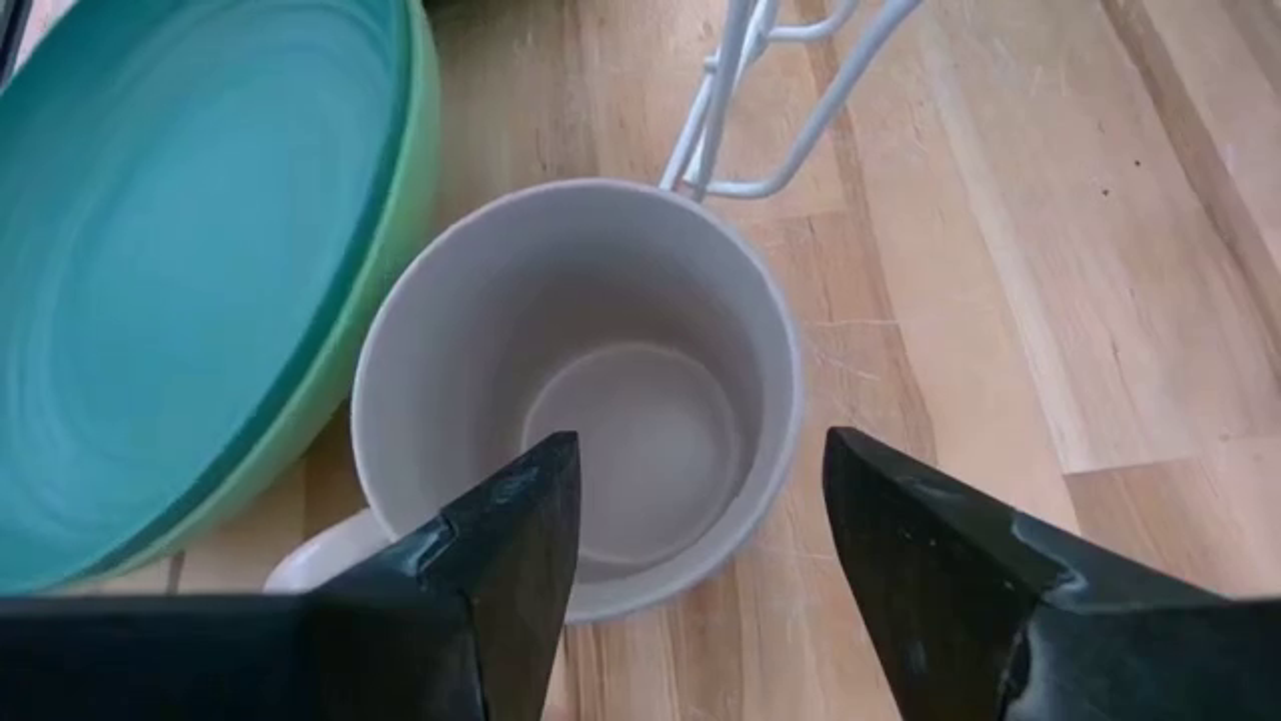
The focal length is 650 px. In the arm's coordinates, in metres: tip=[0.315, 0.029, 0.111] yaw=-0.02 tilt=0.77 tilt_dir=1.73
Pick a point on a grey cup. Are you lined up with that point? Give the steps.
Grey cup: at (583, 391)
Going straight down, the gripper lands at: (714, 506)
Offset right in the picture ≈ -0.051 m
Offset up in the picture ≈ 0.058 m
Picture right, in the arm's axes = (cos(yaw), sin(yaw)) = (cos(-0.02), sin(-0.02)) = (1.000, -0.020)
Picture up, in the arm's axes = (-sin(yaw), cos(yaw)) = (0.020, 1.000)
Move = offset right × picture right + offset up × picture up = -0.051 × (1.000, -0.020) + 0.058 × (0.020, 1.000) = (-0.050, 0.059) m
Goal = tip + move = (0.315, 0.029) + (-0.050, 0.059) = (0.265, 0.088) m
Length of the move = √((-0.050)² + 0.059²) = 0.077 m
Lined up (within 0.02 m)? 0.077 ≥ 0.02, so no
